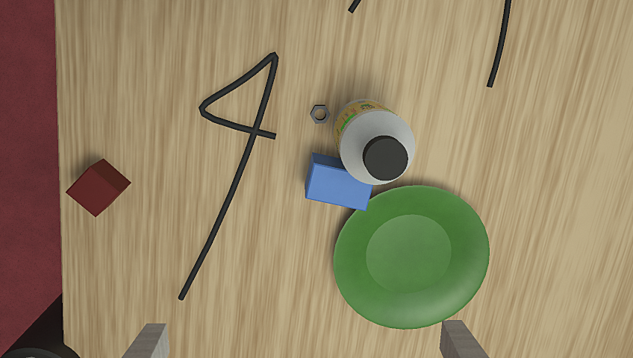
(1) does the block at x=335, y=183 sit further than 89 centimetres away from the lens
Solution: No.
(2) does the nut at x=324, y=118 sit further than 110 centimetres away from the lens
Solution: No.
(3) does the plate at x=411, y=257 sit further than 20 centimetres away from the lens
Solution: Yes.
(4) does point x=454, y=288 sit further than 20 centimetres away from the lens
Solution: Yes.
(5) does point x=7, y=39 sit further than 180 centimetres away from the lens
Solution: No.
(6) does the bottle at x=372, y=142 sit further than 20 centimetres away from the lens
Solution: Yes.
